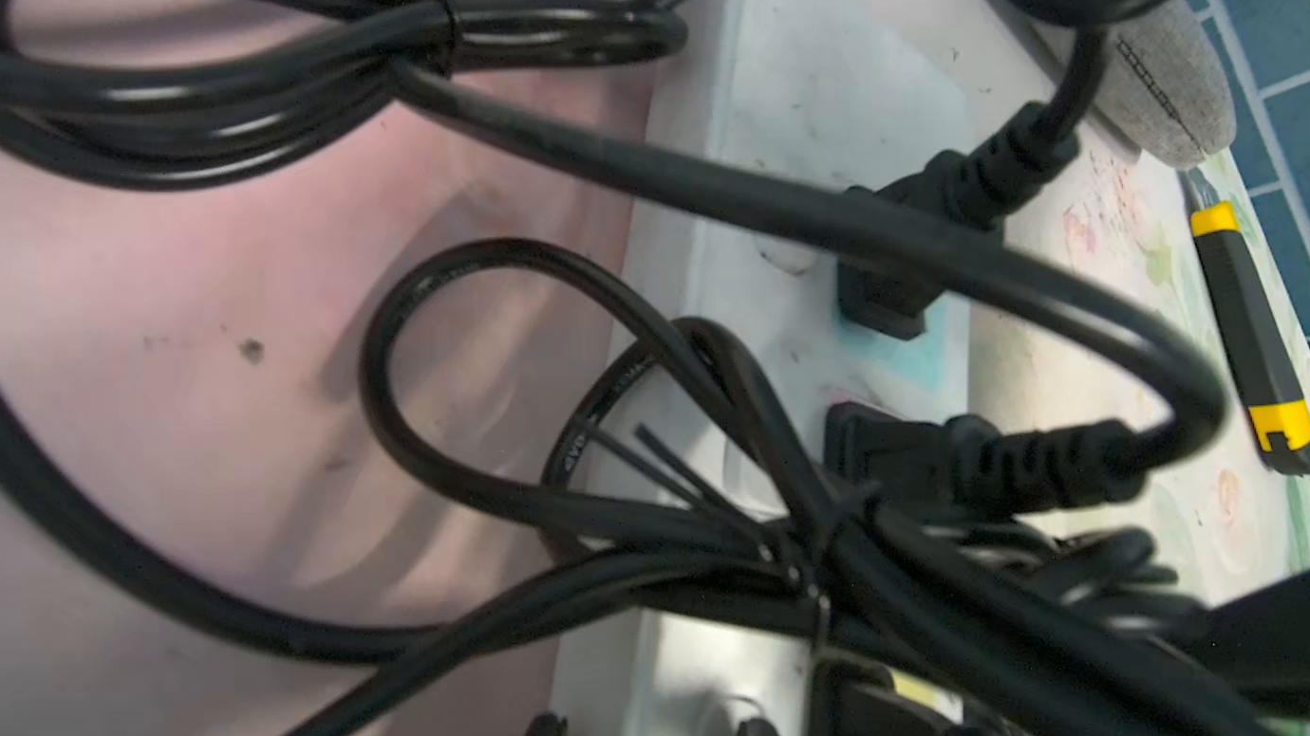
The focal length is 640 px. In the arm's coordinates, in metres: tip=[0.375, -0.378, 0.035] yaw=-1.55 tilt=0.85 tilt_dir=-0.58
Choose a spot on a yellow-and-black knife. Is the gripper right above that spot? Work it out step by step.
Yellow-and-black knife: pixel (1246, 333)
Where the gripper would land: (639, 723)
Offset right in the picture ≈ 0.380 m
Offset up in the picture ≈ 0.106 m
Picture right, in the arm's axes = (cos(yaw), sin(yaw)) = (cos(-1.55), sin(-1.55)) = (0.021, -1.000)
Picture up, in the arm's axes = (-sin(yaw), cos(yaw)) = (1.000, 0.021)
Move = offset right × picture right + offset up × picture up = 0.380 × (0.021, -1.000) + 0.106 × (1.000, 0.021) = (0.114, -0.378) m
New position = tip + move = (0.375, -0.378) + (0.114, -0.378) = (0.489, -0.756) m
Length of the move = √(0.114² + (-0.378)²) = 0.395 m
Lined up (within 0.02 m)? 0.395 ≥ 0.02, so no
